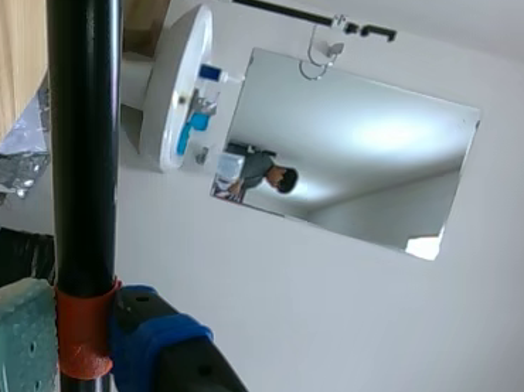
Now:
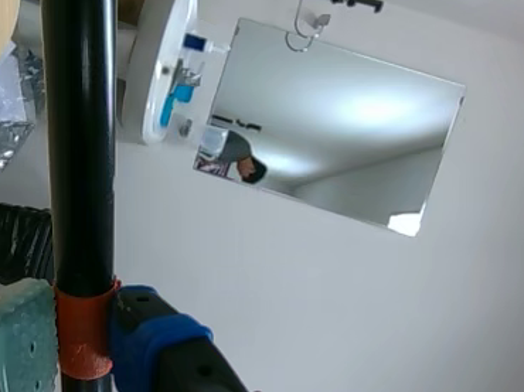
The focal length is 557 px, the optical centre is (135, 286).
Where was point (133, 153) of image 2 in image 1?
[150, 181]
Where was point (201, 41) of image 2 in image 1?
[216, 71]
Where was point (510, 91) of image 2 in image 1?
out of view
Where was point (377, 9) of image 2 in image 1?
[390, 38]
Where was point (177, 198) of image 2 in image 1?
[194, 225]
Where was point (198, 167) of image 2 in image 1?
[215, 194]
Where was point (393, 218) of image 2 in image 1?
[410, 242]
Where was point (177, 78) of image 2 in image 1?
[193, 107]
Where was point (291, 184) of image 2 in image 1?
[307, 209]
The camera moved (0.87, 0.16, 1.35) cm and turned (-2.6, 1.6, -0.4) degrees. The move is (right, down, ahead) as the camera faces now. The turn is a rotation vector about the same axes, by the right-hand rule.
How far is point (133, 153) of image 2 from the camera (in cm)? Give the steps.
Match in image 1: (150, 181)
Lens distortion: small
Without the rotation = (150, 181) rotated by (2.6, -1.6, 0.4) degrees = (135, 155)
Disparity in x = 135 - 133 = 2 px, too small to triangulate
Depth by eye ≈ 217.7 cm
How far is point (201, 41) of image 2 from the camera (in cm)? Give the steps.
Match in image 1: (216, 71)
Lens distortion: small
Without the rotation = (216, 71) rotated by (2.6, -1.6, 0.4) degrees = (203, 43)
Disparity in x = 203 - 201 = 2 px, too small to triangulate
Depth by eye ≈ 199.8 cm
